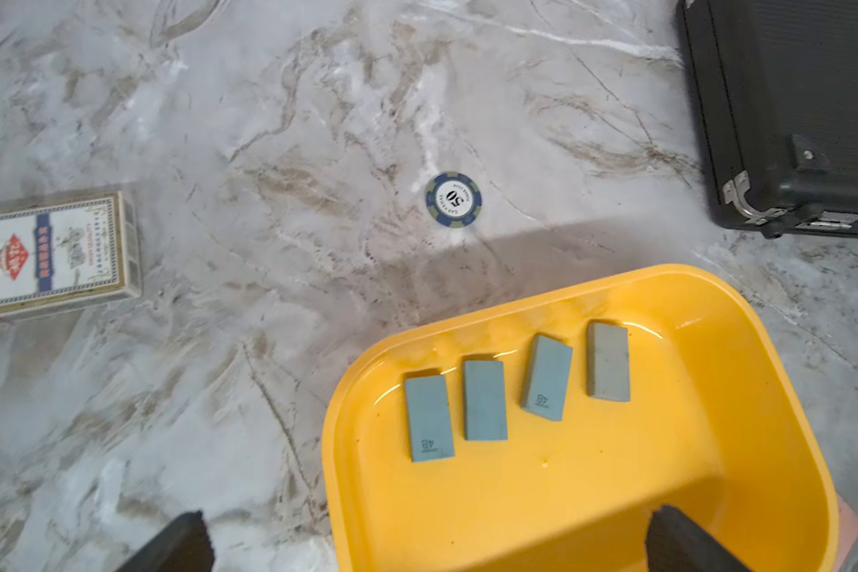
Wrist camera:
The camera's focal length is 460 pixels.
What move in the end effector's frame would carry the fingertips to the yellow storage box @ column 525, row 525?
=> The gripper should go 56 mm right, 152 mm down and 112 mm forward.
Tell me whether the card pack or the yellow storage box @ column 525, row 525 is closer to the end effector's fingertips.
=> Looks like the yellow storage box.
